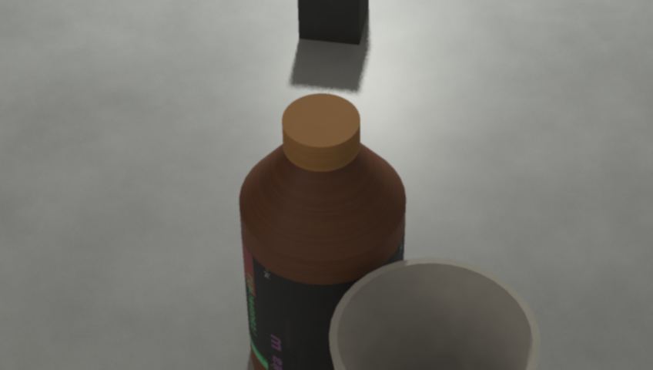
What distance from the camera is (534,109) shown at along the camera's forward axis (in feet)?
2.46

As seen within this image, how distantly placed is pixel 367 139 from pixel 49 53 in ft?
0.62

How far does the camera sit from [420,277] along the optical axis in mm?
559

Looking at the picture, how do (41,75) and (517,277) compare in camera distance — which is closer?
(517,277)

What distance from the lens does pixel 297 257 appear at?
1.791 ft

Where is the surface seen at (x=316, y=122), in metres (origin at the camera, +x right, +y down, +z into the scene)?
(-0.004, -0.024, 0.536)

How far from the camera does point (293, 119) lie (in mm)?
538

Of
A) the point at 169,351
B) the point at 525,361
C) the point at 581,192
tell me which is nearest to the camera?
the point at 525,361

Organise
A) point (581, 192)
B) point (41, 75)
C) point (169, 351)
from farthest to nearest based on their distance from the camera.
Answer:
point (41, 75) → point (581, 192) → point (169, 351)

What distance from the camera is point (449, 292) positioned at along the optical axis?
22.15 inches

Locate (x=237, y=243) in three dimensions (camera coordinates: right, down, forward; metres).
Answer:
(-0.043, 0.029, 0.684)

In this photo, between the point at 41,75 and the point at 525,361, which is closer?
the point at 525,361

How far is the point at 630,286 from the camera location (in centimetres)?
66.3

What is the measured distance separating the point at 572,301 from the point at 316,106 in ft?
0.61

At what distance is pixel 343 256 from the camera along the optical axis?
0.55 m

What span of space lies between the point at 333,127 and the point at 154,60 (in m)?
0.27

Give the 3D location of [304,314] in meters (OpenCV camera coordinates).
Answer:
(-0.009, 0.052, 0.570)

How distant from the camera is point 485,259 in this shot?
675mm

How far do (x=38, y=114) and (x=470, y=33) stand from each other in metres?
0.24

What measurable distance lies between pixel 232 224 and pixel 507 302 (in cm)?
18.9

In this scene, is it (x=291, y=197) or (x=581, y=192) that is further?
(x=581, y=192)

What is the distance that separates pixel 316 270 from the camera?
0.55 metres

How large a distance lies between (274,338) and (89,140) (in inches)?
7.74
